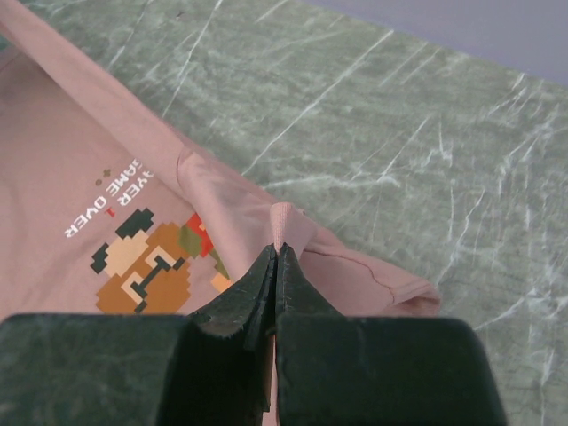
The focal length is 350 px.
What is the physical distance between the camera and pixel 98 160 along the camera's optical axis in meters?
0.404

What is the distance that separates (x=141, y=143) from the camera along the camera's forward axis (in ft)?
1.169

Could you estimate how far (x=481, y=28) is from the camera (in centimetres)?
39.3

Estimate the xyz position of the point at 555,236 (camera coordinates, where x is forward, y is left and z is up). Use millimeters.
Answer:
(334, -256, -24)

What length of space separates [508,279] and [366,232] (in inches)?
5.38

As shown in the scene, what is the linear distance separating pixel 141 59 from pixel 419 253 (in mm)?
420

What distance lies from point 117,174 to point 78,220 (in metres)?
0.065

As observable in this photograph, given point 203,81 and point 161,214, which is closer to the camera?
point 161,214

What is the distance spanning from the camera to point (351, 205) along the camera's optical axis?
362mm

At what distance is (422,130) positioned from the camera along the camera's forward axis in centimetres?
38.6

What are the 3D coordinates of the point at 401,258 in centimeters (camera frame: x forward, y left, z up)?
(33.9, -10.8, -4.6)

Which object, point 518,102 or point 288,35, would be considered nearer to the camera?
point 518,102

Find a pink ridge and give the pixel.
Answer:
(289, 222)

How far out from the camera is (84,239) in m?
0.371

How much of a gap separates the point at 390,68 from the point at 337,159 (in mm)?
139

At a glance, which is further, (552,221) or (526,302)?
(552,221)

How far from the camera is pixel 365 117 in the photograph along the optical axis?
39.8cm

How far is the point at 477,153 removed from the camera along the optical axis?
37.1 cm
